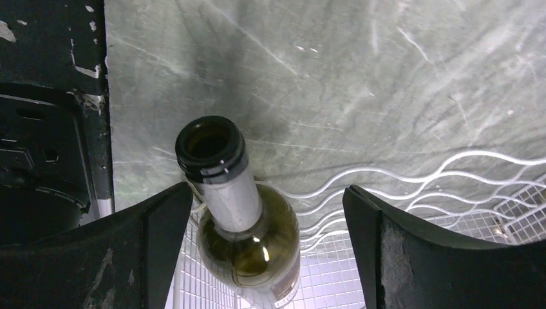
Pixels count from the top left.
The gap between the jaw tips and the bottle at (x=249, y=228) is about 1.2 inches.
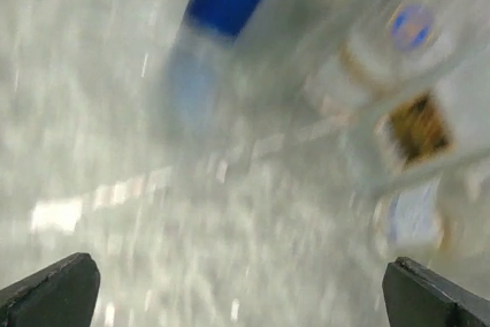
The gap between the jaw tips and the bottle at (x=459, y=116) is about 9.0 inches.
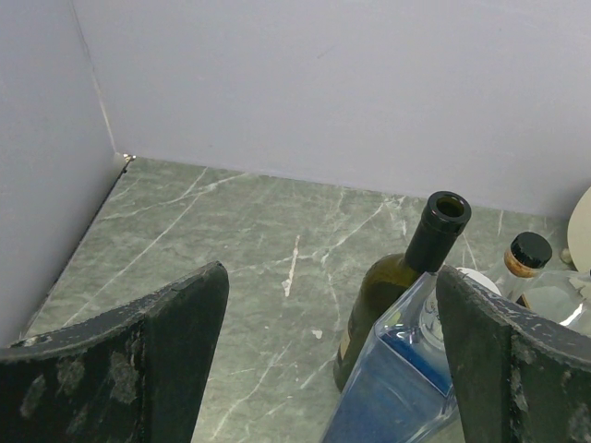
The gap between the jaw tips and the dark green bottle at (x=395, y=271) is about 6.6 inches.
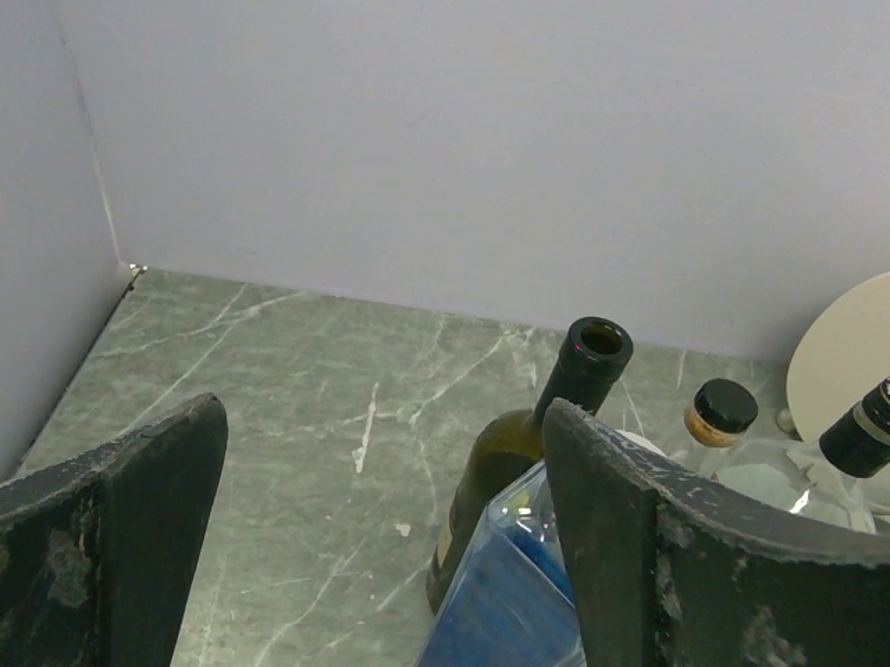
The gap between the jaw tips and the wine bottle at (x=594, y=348) is about 6.0 inches.
